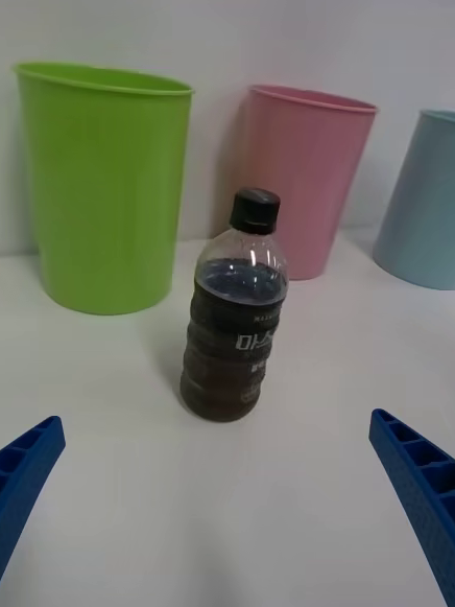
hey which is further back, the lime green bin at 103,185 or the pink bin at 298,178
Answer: The more distant is the pink bin.
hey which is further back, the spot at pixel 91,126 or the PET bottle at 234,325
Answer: The more distant is the spot at pixel 91,126.
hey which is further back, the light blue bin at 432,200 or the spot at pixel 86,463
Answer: The more distant is the light blue bin at 432,200.
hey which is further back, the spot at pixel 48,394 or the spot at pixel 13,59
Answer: The more distant is the spot at pixel 13,59.
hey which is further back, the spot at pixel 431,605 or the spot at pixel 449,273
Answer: The more distant is the spot at pixel 449,273.
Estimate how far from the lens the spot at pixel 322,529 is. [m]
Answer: 0.267m.
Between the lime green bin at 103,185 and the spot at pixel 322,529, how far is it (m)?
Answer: Roughly 0.323m in a straight line.
